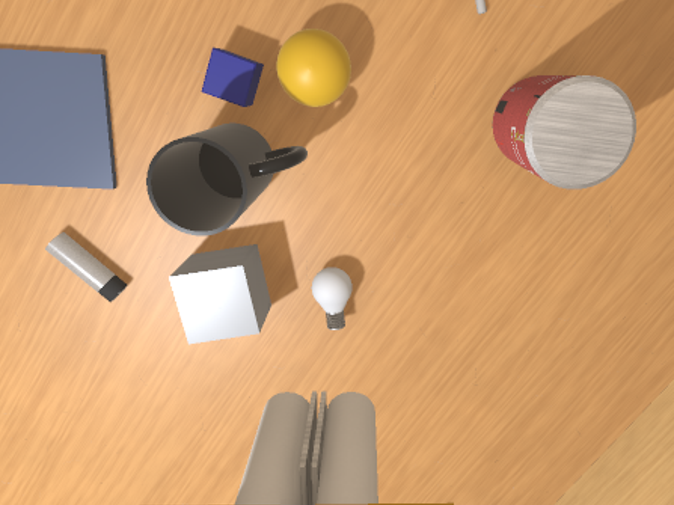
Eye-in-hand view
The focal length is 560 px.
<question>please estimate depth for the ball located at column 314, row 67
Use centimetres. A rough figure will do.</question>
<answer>It's about 41 centimetres away.</answer>
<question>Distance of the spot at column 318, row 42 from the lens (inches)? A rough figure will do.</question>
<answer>About 16 inches from the camera.</answer>
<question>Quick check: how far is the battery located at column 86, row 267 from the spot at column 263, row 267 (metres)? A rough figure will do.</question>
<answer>I get 0.15 metres.</answer>
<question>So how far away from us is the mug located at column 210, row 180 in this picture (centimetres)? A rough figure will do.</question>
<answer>Roughly 49 centimetres.</answer>
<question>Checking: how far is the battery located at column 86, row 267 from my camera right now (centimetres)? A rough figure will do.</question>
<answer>50 centimetres from the camera.</answer>
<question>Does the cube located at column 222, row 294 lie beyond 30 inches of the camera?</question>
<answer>no</answer>
